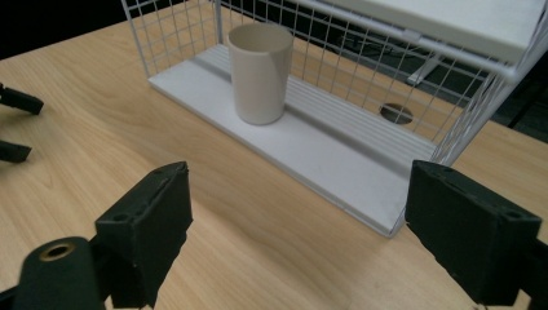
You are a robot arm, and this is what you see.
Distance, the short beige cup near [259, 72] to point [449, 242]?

25.5cm

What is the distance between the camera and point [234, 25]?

58.9cm

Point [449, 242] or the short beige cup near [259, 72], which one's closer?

point [449, 242]

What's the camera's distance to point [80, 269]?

5.4cm

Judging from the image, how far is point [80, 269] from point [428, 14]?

19.0cm

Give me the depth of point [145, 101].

41.1cm

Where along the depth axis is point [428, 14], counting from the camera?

15.6cm

